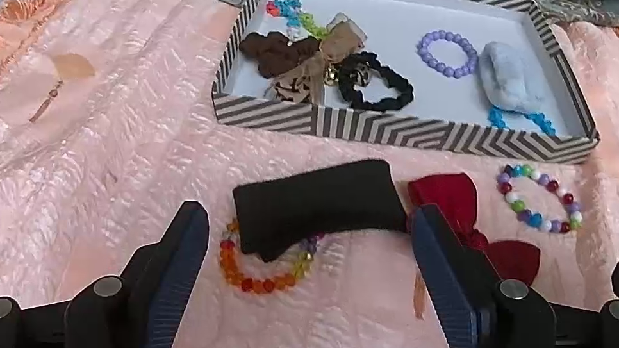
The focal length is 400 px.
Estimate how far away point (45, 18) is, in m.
0.417
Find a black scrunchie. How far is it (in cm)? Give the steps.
Position in the image: (350, 66)
Opposite edges: (340, 62), (399, 109)
Apparent size = √((399 - 340)² + (109 - 62)²) = 75 px
Physical size ≈ 6.5 cm
Distance = focal length · physical size / apparent size = 400 · 6.5 / 75 = 34.7 cm
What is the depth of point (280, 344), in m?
0.197
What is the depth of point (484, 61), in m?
0.361
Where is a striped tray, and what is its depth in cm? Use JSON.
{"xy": [250, 112], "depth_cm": 30.0}
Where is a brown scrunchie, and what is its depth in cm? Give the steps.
Position in the image: (272, 51)
Opposite edges: (246, 56), (315, 52)
Apparent size = √((315 - 246)² + (56 - 52)²) = 69 px
Physical size ≈ 6.3 cm
Distance = focal length · physical size / apparent size = 400 · 6.3 / 69 = 36.5 cm
